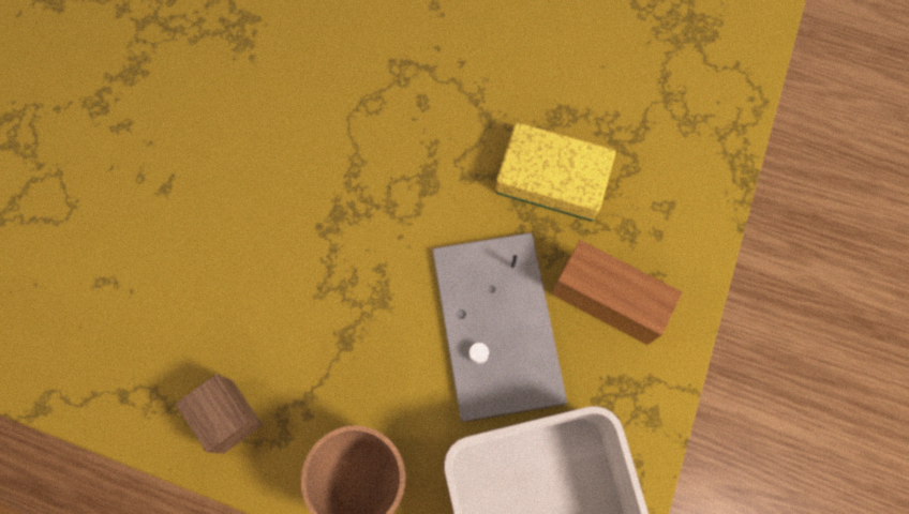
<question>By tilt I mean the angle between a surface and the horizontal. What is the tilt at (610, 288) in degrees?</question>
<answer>0</answer>
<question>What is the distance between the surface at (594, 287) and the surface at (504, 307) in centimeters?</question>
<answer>9.3</answer>
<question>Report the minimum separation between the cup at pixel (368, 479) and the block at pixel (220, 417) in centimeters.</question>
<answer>6.7</answer>
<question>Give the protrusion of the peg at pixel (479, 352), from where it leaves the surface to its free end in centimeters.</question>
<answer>1.5</answer>
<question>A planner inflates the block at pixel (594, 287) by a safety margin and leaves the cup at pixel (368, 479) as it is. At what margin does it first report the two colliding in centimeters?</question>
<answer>21.0</answer>
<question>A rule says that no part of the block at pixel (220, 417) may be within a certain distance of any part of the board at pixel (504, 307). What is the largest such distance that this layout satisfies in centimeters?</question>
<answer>18.7</answer>
